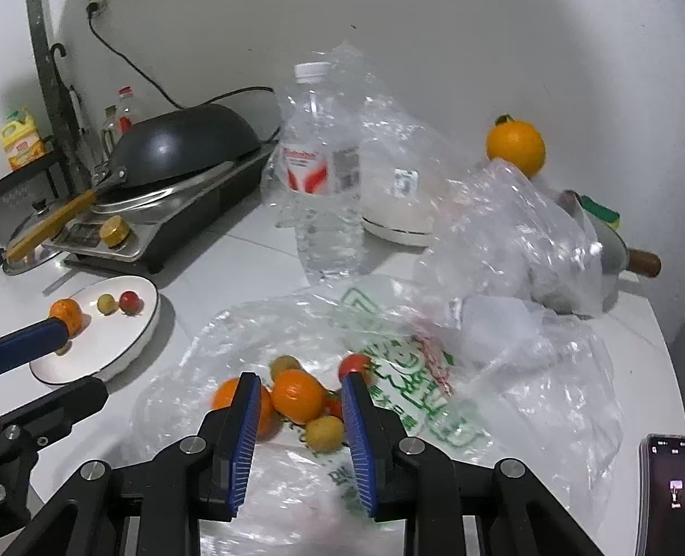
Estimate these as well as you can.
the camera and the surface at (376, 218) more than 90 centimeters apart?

No

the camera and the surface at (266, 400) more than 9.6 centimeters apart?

Yes

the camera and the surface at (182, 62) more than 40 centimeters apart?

Yes

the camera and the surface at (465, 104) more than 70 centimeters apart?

No

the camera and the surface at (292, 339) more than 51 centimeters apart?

No

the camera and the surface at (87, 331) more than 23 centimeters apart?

Yes

